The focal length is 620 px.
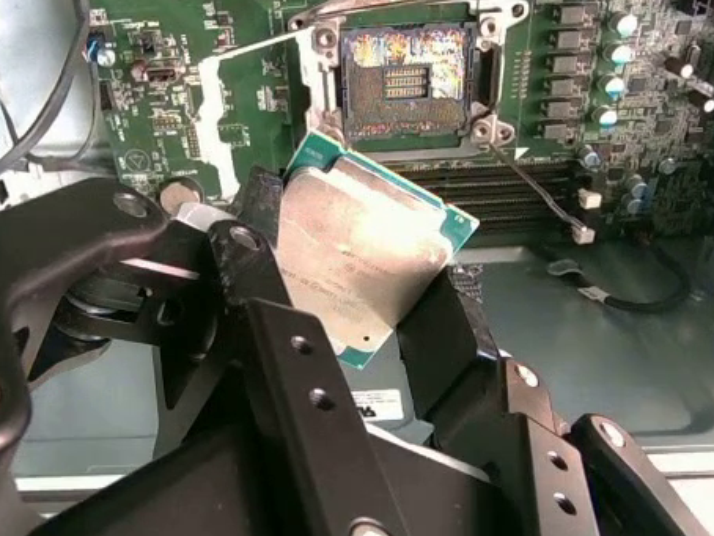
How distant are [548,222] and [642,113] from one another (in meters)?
0.066

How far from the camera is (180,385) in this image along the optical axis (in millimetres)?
107

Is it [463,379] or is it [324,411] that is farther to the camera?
[463,379]

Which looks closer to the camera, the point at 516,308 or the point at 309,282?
the point at 309,282

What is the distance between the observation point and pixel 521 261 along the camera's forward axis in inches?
13.26

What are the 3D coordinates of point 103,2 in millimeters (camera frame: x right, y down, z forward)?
(-109, -115, 262)

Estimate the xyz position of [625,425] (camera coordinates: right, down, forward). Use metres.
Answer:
(0.101, 0.060, 0.241)

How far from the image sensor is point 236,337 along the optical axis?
0.090 meters

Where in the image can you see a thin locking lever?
(541,192)

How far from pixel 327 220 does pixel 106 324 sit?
0.187 feet

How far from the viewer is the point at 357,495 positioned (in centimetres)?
6.7

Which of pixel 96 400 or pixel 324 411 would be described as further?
pixel 96 400

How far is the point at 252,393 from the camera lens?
8.1cm

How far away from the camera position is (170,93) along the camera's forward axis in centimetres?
28.5

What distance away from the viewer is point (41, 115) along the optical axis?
0.230 meters

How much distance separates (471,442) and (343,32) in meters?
0.213

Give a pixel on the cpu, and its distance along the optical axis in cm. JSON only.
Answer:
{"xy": [360, 245], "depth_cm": 14.5}

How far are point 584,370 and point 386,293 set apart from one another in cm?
15.1

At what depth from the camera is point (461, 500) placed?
84mm
